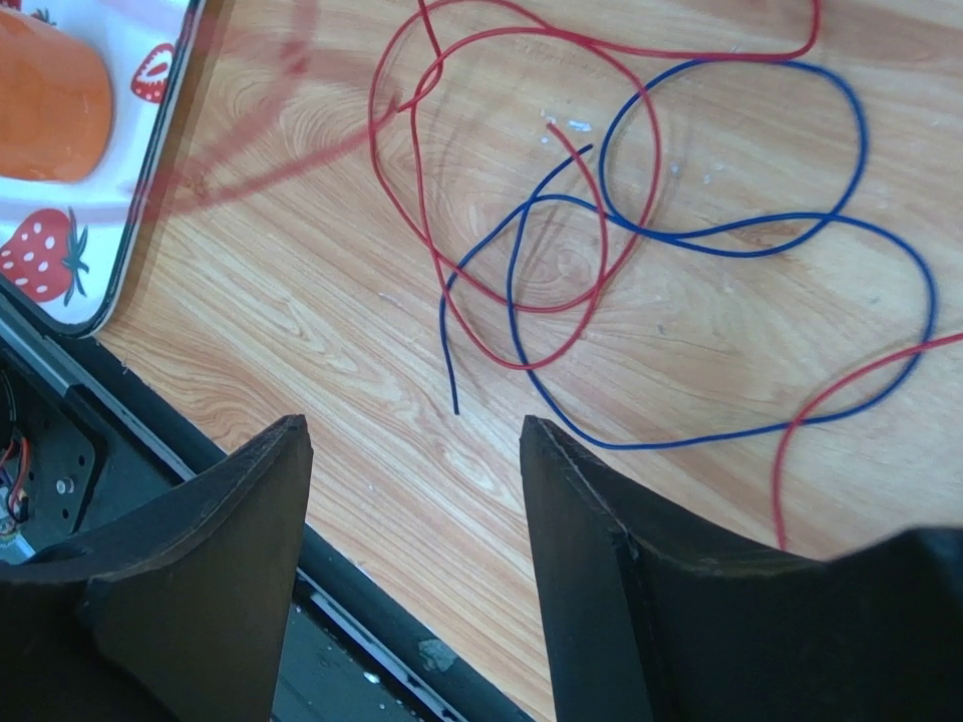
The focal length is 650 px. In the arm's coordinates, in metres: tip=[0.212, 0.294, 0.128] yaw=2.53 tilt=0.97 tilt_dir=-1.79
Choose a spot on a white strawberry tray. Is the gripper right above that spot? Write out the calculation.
White strawberry tray: pixel (50, 232)
Where the gripper would land: (560, 399)
Error right in the picture ≈ -0.315 m
Error up in the picture ≈ 0.093 m
Picture right, in the arm's axes = (cos(yaw), sin(yaw)) = (cos(2.53), sin(2.53)) = (-0.819, 0.574)
Picture up, in the arm's axes = (-sin(yaw), cos(yaw)) = (-0.574, -0.819)
Move = error right × picture right + error up × picture up = -0.315 × (-0.819, 0.574) + 0.093 × (-0.574, -0.819) = (0.205, -0.257) m
Goal = tip + move = (0.212, 0.294) + (0.205, -0.257) = (0.417, 0.037) m
Length of the move = √(0.205² + (-0.257)²) = 0.329 m
Lined up (within 0.02 m)? 0.329 ≥ 0.02, so no
